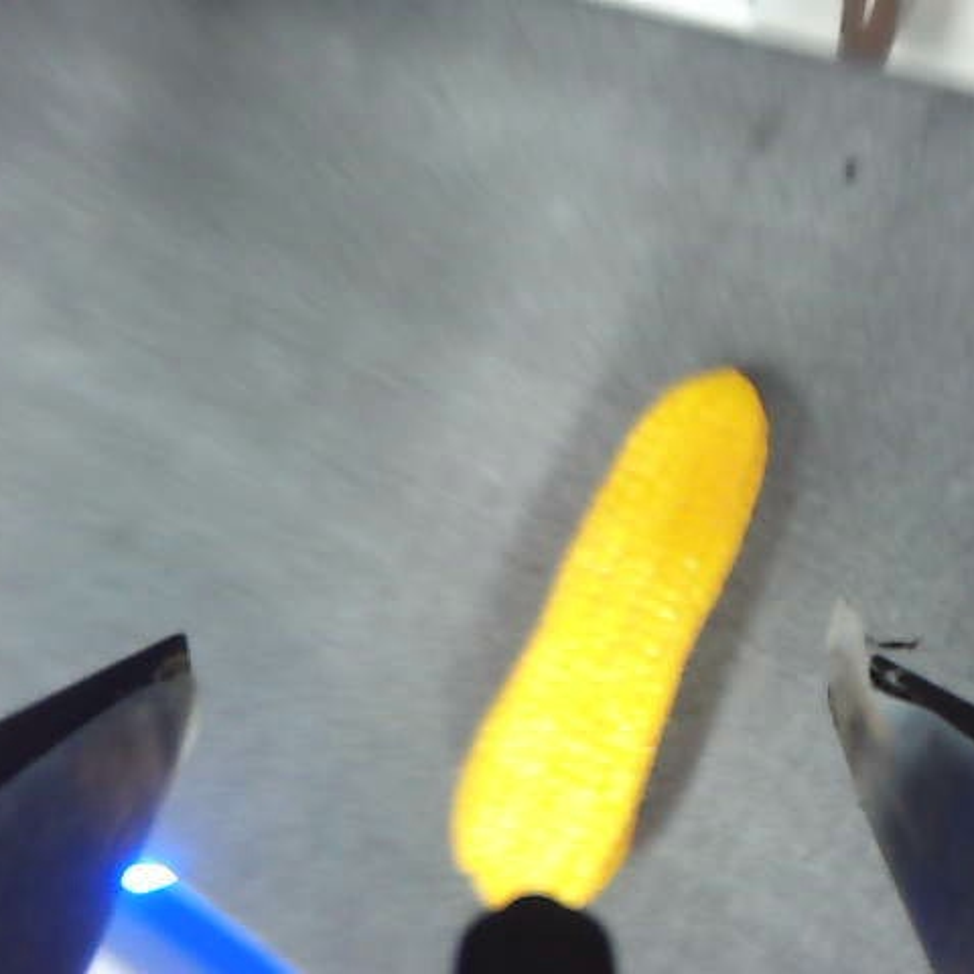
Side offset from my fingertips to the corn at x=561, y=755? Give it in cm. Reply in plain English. 0.9 centimetres right to line up with the corn at x=561, y=755.
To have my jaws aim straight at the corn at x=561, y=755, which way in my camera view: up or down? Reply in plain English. Down, toward the corn at x=561, y=755.
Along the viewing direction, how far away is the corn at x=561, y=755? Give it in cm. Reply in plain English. Around 20.3 centimetres.
